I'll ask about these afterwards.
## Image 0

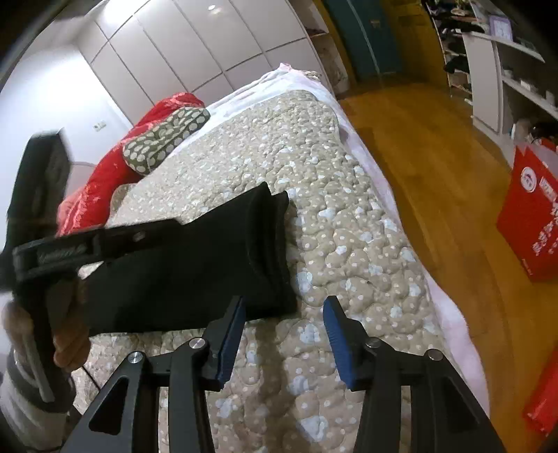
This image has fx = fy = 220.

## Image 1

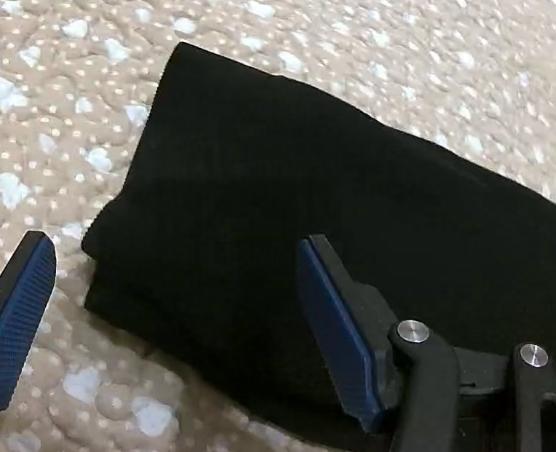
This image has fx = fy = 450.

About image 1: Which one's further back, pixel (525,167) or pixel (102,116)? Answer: pixel (525,167)
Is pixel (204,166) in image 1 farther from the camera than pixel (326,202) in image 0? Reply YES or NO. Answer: NO
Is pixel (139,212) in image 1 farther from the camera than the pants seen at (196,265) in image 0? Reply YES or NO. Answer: NO
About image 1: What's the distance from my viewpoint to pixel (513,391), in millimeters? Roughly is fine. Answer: approx. 73 millimeters
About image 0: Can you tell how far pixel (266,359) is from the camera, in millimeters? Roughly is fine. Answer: approx. 128 millimeters
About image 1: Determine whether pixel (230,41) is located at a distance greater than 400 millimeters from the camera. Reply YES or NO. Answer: NO
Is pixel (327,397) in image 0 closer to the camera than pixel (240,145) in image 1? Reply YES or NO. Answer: YES
